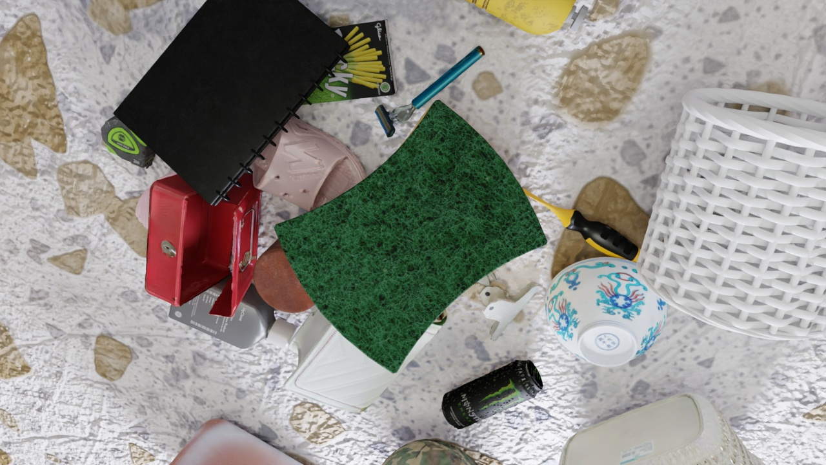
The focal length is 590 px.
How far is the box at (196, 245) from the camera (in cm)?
74.6
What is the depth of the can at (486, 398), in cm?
79.6
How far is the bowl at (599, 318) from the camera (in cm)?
69.7
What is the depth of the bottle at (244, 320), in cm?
83.3
